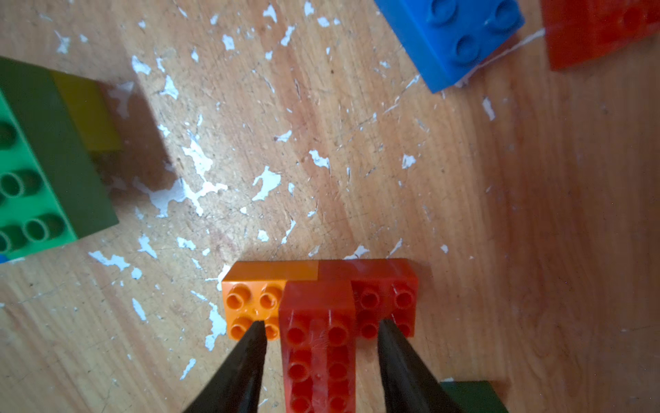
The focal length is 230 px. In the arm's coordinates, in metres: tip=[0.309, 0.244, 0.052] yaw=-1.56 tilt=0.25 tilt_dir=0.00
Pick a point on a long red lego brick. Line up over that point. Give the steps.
Long red lego brick: at (317, 343)
Spot straight below the gripper: (325, 334)
Offset right in the picture ≈ -0.003 m
Offset up in the picture ≈ -0.004 m
Picture right, in the arm's axes = (cos(yaw), sin(yaw)) = (cos(-1.56), sin(-1.56)) = (0.011, -1.000)
Picture up, in the arm's axes = (-sin(yaw), cos(yaw)) = (1.000, 0.011)
Move = offset right × picture right + offset up × picture up = -0.003 × (0.011, -1.000) + (-0.004) × (1.000, 0.011) = (-0.004, 0.003) m
Target = tip + move = (0.309, 0.244) + (-0.004, 0.003) = (0.305, 0.247) m
Distance to move = √((-0.004)² + 0.003²) = 0.005 m
Already lined up (within 0.02 m)? 0.005 < 0.02, so yes
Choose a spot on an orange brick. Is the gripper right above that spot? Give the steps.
Orange brick: at (250, 303)
Spot straight below the gripper: (325, 334)
Offset right in the picture ≈ -0.037 m
Offset up in the picture ≈ -0.002 m
Picture right, in the arm's axes = (cos(yaw), sin(yaw)) = (cos(-1.56), sin(-1.56)) = (0.011, -1.000)
Picture up, in the arm's axes = (-sin(yaw), cos(yaw)) = (1.000, 0.011)
Move = offset right × picture right + offset up × picture up = -0.037 × (0.011, -1.000) + (-0.002) × (1.000, 0.011) = (-0.002, 0.037) m
Target = tip + move = (0.309, 0.244) + (-0.002, 0.037) = (0.307, 0.281) m
Distance to move = √((-0.002)² + 0.037²) = 0.037 m
Lined up (within 0.02 m)? 0.037 ≥ 0.02, so no
